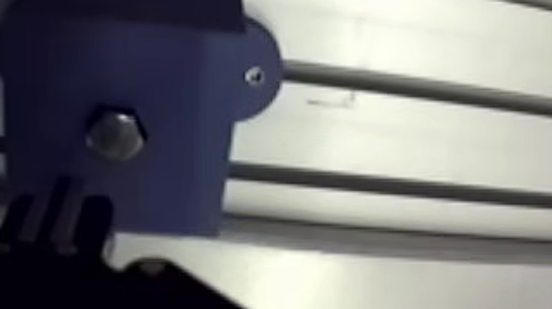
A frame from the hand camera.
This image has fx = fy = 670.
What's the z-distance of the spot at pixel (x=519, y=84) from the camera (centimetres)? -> Measured from the camera, the spot at pixel (x=519, y=84) is 28.6 centimeters away.
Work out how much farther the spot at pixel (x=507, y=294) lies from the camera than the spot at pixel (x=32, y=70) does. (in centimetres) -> Behind the spot at pixel (x=32, y=70), at a greater camera distance, sits the spot at pixel (x=507, y=294), by 14.4 centimeters.
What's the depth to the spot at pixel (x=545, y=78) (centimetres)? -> The depth of the spot at pixel (x=545, y=78) is 28.6 centimeters.
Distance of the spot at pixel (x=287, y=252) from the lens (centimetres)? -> In this image, the depth of the spot at pixel (x=287, y=252) is roughly 30.8 centimeters.
